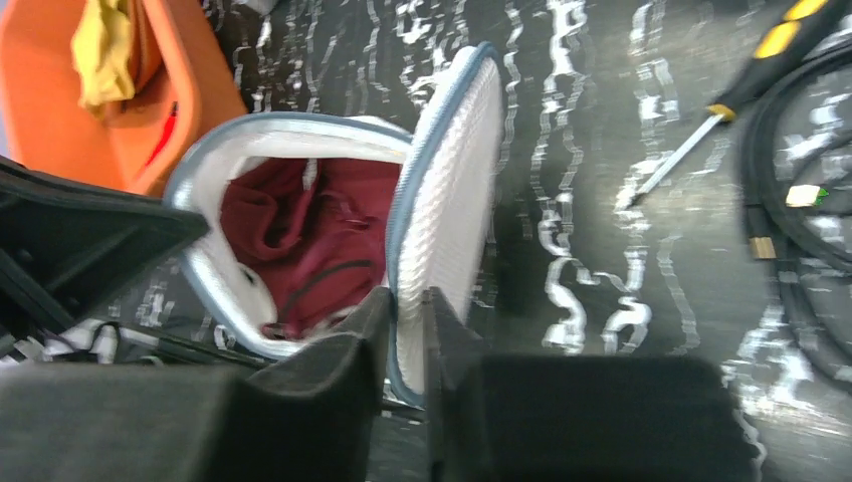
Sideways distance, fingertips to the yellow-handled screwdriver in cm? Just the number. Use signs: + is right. 21.4
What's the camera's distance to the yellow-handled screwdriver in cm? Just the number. 23.2
